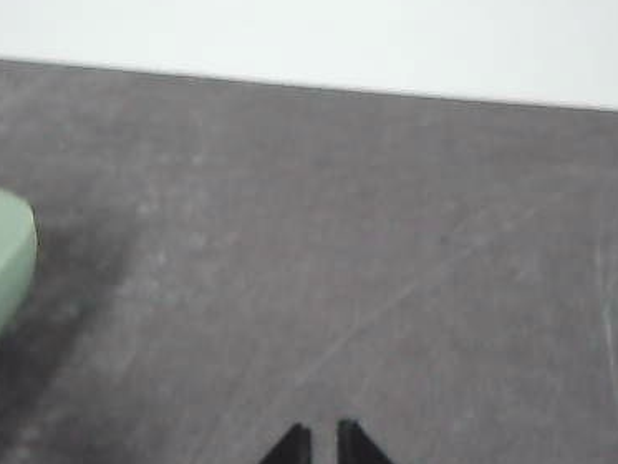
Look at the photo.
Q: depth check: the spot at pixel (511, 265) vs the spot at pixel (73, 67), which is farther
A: the spot at pixel (73, 67)
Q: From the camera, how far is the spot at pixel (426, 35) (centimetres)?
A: 68.4cm
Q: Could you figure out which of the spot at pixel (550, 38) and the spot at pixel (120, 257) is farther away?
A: the spot at pixel (550, 38)
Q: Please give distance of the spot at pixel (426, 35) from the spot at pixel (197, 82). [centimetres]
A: 21.2cm
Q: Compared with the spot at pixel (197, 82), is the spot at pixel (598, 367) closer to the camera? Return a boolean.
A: true
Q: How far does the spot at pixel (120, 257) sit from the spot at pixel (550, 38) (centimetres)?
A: 45.3cm
